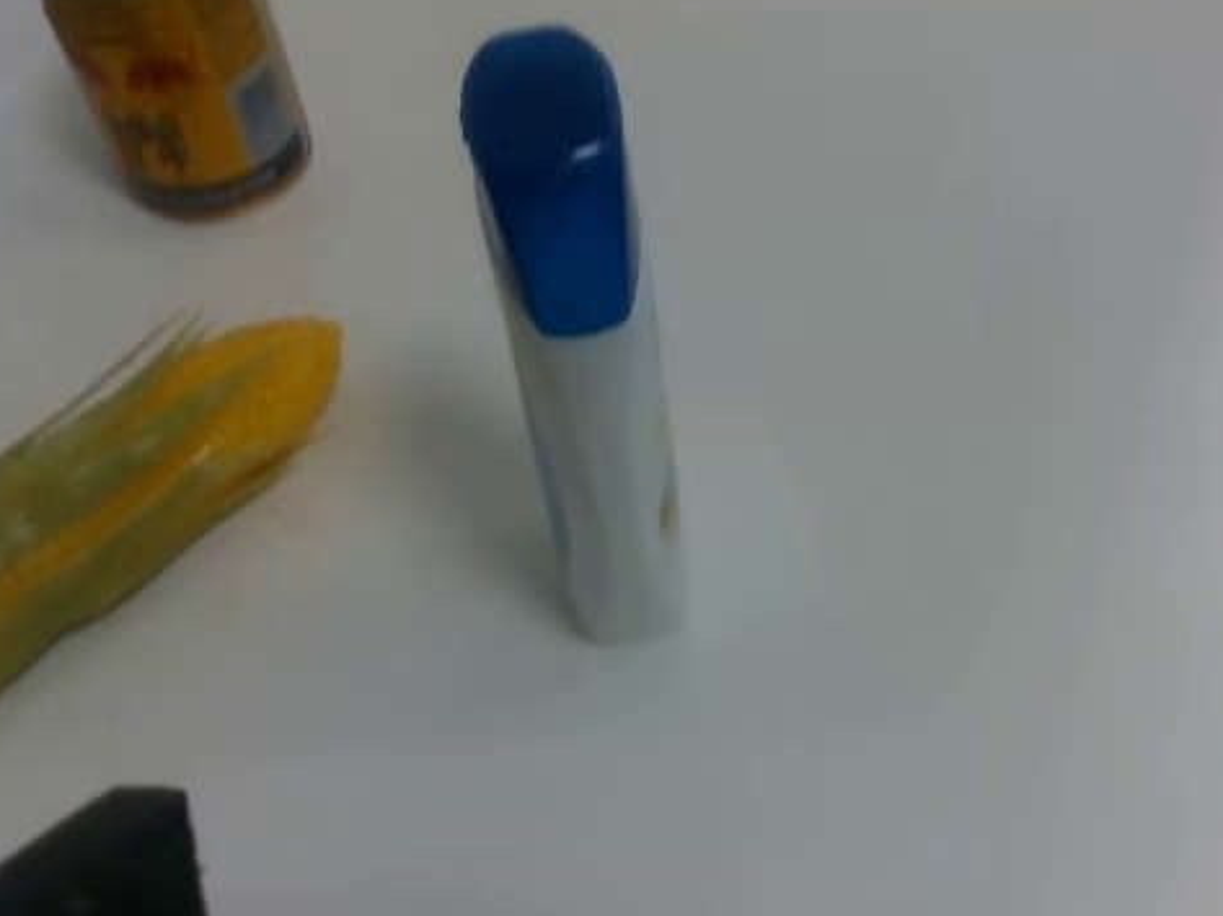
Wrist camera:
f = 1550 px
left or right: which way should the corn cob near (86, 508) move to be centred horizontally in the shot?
right
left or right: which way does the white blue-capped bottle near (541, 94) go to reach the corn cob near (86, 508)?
left
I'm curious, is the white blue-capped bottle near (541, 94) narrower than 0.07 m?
yes
